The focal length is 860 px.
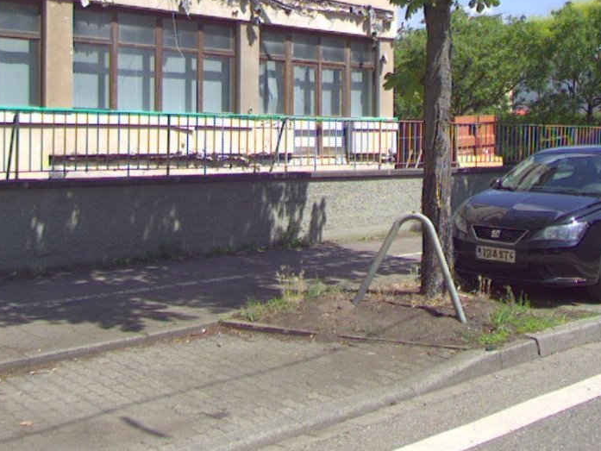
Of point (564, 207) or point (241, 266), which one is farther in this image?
point (241, 266)

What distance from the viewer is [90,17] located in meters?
19.8

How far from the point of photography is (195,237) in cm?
1054

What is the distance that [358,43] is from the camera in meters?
26.7

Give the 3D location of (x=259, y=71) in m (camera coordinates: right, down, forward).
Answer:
(-1.16, -4.09, 23.32)

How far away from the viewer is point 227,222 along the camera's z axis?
10911 millimetres

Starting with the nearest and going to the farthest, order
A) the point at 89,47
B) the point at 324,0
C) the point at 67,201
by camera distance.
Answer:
the point at 67,201 → the point at 89,47 → the point at 324,0

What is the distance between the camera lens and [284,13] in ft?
77.6

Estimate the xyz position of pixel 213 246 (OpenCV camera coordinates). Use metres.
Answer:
(-1.11, 0.24, 10.76)

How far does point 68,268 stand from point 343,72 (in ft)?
58.5

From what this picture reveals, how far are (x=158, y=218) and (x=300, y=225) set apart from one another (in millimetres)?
2383

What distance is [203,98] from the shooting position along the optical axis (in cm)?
2260

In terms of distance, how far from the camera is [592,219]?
8284 millimetres

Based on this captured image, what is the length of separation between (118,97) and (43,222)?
12.2 meters

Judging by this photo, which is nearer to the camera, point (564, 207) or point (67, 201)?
point (564, 207)

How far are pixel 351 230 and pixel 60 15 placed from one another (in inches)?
389

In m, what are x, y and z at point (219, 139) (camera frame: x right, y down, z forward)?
(-2.16, -2.18, 22.30)

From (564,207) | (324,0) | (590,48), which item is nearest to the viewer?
(564,207)

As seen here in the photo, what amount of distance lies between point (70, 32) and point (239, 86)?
17.5 ft

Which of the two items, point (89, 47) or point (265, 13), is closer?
point (89, 47)

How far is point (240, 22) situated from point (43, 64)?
237 inches

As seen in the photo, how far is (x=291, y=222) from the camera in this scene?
11718mm

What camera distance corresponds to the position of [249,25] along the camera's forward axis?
2284 cm
